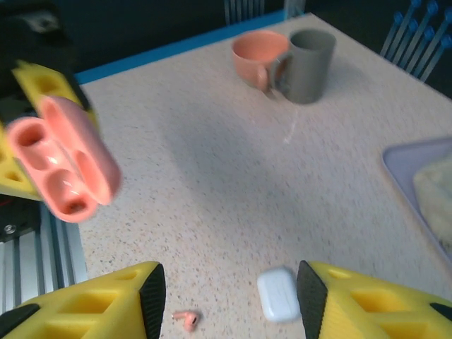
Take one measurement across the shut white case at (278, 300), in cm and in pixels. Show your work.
Real size ≈ 6.0 cm
Endpoints: (275, 268), (281, 322)
Apparent size = sqrt((281 - 275)^2 + (322 - 268)^2) = 54 px
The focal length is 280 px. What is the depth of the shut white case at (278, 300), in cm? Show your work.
Distance from the camera = focal length * real size / apparent size = 280 * 6.0 / 54 = 31.1 cm
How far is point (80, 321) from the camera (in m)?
0.057
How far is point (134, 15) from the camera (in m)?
0.651
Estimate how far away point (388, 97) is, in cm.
54.7
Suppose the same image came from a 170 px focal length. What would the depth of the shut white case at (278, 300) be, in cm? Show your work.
Distance from the camera = focal length * real size / apparent size = 170 * 6.0 / 54 = 18.9 cm
